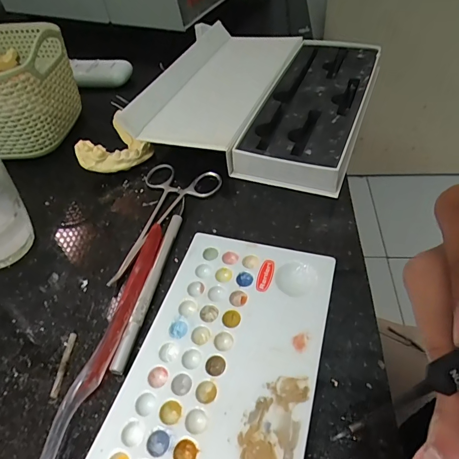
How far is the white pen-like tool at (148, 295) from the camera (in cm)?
24.4
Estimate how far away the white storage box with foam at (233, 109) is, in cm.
36.5
